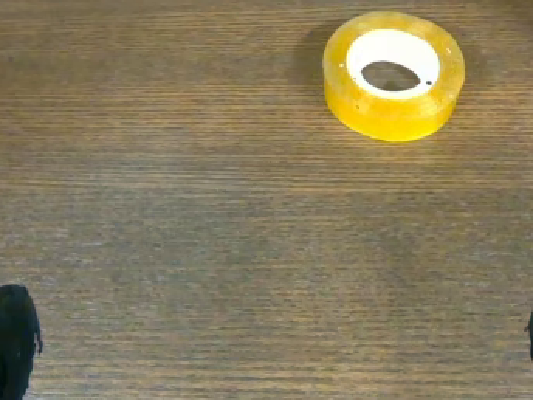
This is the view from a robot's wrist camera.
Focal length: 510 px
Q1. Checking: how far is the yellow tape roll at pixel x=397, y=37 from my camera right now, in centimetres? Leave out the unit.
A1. 21.2

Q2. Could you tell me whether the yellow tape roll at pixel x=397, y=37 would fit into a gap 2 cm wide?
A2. no

